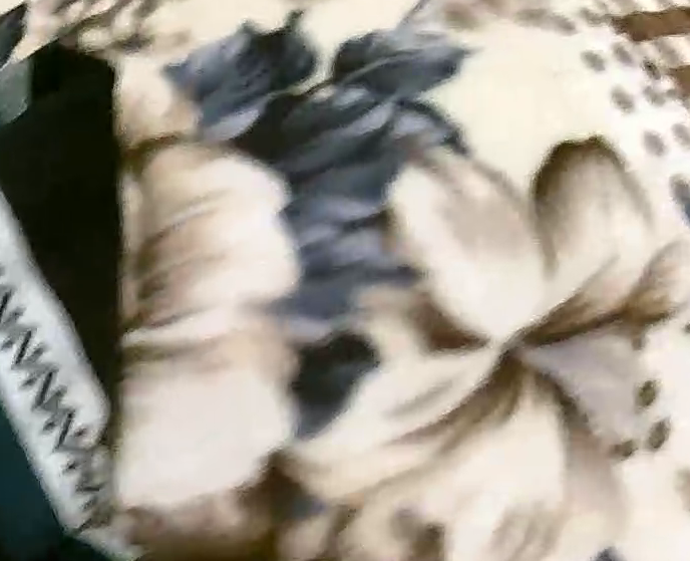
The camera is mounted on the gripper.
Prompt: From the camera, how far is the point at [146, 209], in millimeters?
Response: 183 mm

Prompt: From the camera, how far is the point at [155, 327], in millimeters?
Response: 166 mm

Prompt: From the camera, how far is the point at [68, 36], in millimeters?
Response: 216 mm

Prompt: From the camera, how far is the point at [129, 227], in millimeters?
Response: 180 mm

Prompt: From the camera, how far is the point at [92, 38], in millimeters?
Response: 214 mm

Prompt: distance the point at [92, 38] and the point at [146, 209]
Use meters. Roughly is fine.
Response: 0.09 m

